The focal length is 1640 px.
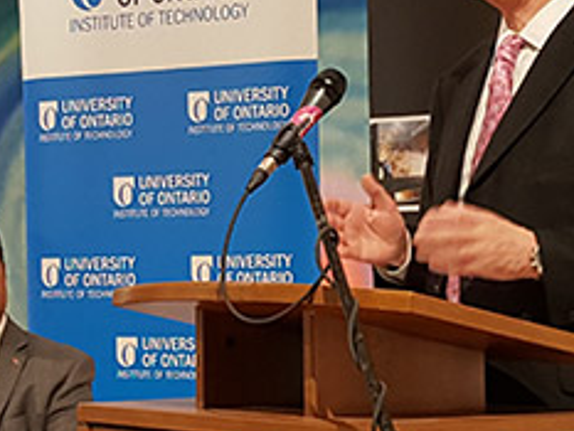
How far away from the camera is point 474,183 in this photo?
8.09ft

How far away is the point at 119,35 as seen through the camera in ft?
16.6

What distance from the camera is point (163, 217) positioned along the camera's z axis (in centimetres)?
502

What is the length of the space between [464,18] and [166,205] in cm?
105

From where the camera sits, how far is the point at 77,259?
5.14m

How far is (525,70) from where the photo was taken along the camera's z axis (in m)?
2.52

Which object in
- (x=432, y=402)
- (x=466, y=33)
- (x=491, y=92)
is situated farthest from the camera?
(x=466, y=33)

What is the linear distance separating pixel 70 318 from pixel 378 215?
3.06 metres

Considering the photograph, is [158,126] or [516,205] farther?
[158,126]

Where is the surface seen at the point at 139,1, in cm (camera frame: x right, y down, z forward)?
(-45, -66, 503)

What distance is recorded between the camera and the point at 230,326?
2258mm

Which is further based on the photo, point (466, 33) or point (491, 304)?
point (466, 33)

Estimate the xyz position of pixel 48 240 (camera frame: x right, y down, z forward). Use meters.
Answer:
(-0.76, 0.08, 5.18)

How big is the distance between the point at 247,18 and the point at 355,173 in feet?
3.65

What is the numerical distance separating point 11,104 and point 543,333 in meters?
4.69

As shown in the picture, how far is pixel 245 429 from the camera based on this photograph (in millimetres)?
2026

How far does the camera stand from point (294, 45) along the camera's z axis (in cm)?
484

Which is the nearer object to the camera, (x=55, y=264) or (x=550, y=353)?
(x=550, y=353)

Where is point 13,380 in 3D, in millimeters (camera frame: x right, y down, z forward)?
(-700, 424, 4155)

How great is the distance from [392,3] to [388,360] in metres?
2.88

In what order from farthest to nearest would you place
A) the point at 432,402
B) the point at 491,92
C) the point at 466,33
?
the point at 466,33 → the point at 491,92 → the point at 432,402

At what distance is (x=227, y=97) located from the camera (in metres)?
4.92

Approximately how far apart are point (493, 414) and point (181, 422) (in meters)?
0.40
